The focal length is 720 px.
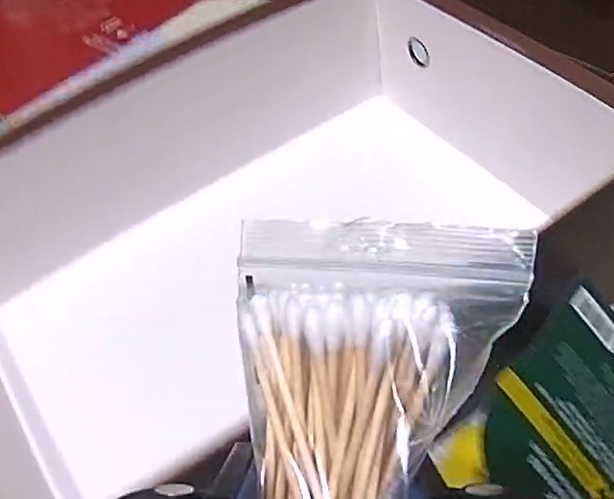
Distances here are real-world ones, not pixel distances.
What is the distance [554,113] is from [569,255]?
117mm

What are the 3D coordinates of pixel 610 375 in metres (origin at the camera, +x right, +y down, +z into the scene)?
(0.145, 0.060, 0.313)

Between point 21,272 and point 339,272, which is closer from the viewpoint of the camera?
point 339,272

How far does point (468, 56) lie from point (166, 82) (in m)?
0.19

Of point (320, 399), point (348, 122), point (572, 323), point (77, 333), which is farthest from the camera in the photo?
point (348, 122)

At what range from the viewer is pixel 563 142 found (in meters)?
0.39

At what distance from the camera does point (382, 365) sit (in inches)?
5.36

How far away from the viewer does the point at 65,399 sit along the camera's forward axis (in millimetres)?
387

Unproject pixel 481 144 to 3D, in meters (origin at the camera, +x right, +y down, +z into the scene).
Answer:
(0.116, -0.071, 0.462)

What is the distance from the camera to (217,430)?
364 millimetres

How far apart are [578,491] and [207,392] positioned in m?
0.20

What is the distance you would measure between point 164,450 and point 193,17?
471 mm

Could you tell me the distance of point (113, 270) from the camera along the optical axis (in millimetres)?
451

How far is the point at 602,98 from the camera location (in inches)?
13.65

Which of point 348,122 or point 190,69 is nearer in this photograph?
point 190,69

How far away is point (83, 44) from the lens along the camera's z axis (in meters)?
0.83

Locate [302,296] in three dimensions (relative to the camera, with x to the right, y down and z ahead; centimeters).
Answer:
(-0.1, 0.9, 14.1)

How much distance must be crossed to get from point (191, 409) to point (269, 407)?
253mm

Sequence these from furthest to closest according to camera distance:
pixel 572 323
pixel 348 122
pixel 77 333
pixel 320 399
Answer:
pixel 348 122 → pixel 77 333 → pixel 572 323 → pixel 320 399

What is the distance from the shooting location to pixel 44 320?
1.407 feet

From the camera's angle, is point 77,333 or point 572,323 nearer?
point 572,323

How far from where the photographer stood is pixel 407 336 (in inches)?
5.42

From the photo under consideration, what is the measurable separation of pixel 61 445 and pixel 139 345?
76 millimetres
